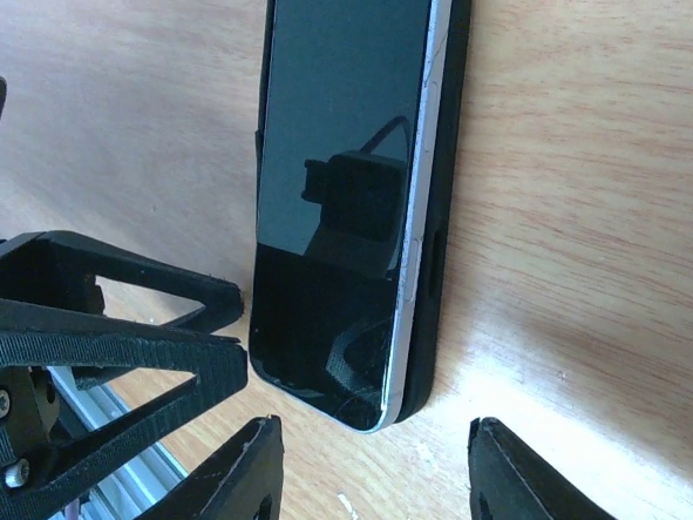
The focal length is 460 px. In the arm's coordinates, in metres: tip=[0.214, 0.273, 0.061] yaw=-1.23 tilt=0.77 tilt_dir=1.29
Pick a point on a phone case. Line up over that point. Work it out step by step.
Phone case: at (450, 176)
Where the gripper would land: (484, 388)
Offset right in the picture: about -0.008 m
Offset up in the picture: about 0.061 m
Picture right, in the arm's axes = (cos(yaw), sin(yaw)) = (cos(-1.23), sin(-1.23)) = (0.334, -0.942)
Picture up, in the arm's axes = (-sin(yaw), cos(yaw)) = (0.942, 0.334)
Move = offset right * picture right + offset up * picture up = -0.008 * (0.334, -0.942) + 0.061 * (0.942, 0.334) = (0.055, 0.028) m
New position = tip + move = (0.214, 0.273) + (0.055, 0.028) = (0.269, 0.301) m
Distance to move = sqrt(0.055^2 + 0.028^2) = 0.062 m
Lined up already (within 0.02 m)? 0.062 >= 0.02, so no
